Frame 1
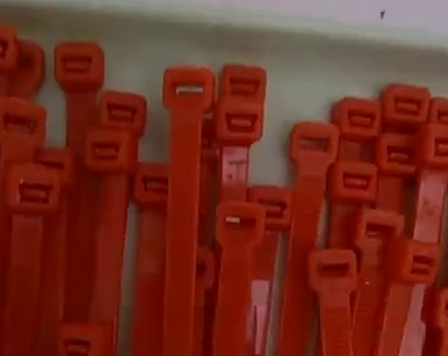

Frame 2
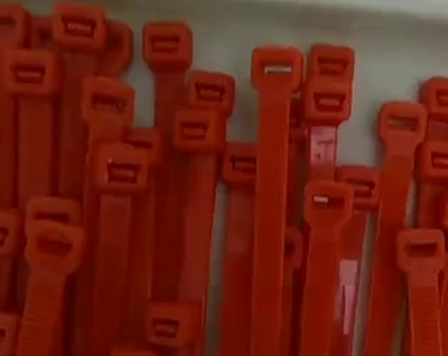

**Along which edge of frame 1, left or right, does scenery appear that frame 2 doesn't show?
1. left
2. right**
2.

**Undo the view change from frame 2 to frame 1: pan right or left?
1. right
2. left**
2.

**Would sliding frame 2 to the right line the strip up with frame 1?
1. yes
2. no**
2.

